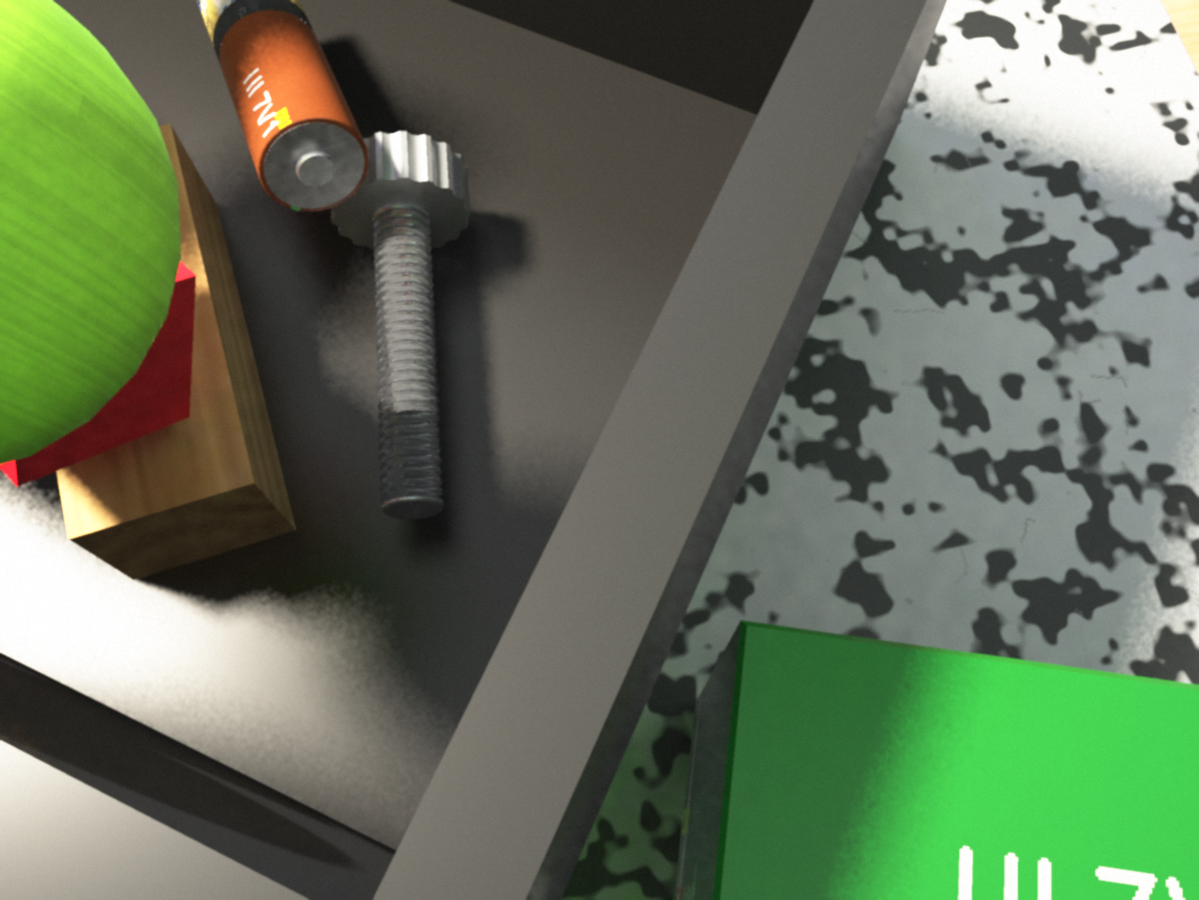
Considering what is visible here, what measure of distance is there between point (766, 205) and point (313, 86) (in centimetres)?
12.8

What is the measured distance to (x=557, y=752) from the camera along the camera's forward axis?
0.097m

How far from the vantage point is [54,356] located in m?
0.118

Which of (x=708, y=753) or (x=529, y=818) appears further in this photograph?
(x=708, y=753)

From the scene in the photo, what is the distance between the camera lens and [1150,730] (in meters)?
0.140

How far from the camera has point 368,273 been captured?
24.6 cm

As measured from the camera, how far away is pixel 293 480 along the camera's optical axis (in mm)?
229

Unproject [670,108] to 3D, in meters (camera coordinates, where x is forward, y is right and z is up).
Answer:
(0.262, 0.017, 0.080)

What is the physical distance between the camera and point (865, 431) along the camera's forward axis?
0.236 metres

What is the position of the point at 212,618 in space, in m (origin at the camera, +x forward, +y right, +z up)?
(0.219, -0.076, -0.033)

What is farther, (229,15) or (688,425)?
(229,15)

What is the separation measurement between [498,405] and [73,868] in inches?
5.91

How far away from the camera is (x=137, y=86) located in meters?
0.264

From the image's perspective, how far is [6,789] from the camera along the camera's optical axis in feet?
0.314

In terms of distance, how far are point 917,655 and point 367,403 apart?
0.436 ft

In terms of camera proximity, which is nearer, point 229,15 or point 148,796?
point 148,796

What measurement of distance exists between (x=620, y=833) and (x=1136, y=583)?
0.114 metres
